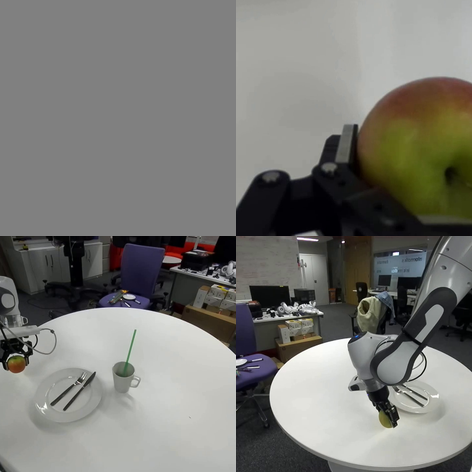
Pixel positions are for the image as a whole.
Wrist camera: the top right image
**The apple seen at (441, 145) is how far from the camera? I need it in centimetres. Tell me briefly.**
Measured from the camera, the apple seen at (441, 145) is 12.5 centimetres away.

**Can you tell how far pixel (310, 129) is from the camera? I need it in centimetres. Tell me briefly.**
The distance between the lens and pixel (310, 129) is 22.5 centimetres.

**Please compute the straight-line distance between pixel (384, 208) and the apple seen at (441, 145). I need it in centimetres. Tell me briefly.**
Measured point to point, pixel (384, 208) and the apple seen at (441, 145) are 3.8 centimetres apart.

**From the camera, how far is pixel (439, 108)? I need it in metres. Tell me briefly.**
Pixel (439, 108) lies at roughly 0.130 metres from the camera.

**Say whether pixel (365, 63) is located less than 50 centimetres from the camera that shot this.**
yes

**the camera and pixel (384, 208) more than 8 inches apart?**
no

